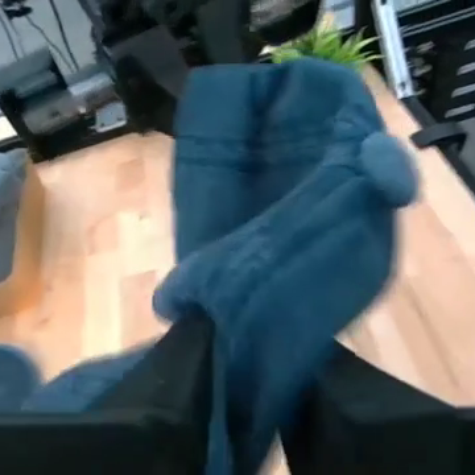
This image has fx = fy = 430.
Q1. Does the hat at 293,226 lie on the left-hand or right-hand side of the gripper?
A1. Right

